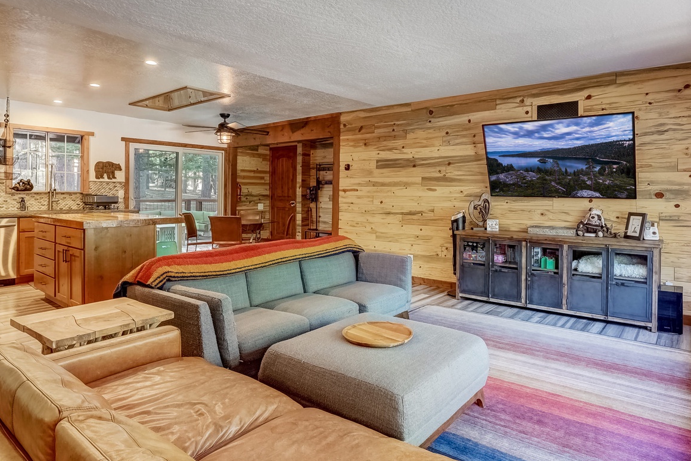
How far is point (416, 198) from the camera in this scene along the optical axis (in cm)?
598

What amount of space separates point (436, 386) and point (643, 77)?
154 inches

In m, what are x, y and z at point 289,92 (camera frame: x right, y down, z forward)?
(-0.67, -1.71, 5.37)

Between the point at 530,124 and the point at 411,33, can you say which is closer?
the point at 411,33

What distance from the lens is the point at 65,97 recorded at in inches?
236

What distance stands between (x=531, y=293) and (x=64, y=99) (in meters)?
6.50

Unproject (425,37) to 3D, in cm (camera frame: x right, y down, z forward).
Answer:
(62, -148, 327)

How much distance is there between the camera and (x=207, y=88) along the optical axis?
5.31 metres

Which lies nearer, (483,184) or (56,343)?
(56,343)

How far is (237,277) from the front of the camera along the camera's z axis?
3.23 meters

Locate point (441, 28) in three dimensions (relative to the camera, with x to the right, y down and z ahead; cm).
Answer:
(70, -146, 308)

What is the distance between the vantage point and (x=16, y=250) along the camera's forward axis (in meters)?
5.95

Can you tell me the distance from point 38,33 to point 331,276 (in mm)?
3037

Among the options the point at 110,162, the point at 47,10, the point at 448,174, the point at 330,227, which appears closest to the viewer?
the point at 47,10

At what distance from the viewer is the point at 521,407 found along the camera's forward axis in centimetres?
263

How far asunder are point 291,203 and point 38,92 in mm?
4689

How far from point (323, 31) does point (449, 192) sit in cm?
303

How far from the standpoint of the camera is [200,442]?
1.51m

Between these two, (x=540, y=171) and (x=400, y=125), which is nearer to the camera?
(x=540, y=171)

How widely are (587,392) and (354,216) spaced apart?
14.4 feet

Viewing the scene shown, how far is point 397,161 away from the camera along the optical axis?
6141 mm

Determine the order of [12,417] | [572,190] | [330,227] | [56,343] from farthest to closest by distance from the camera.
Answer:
[330,227]
[572,190]
[56,343]
[12,417]

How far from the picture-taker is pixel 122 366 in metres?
2.03
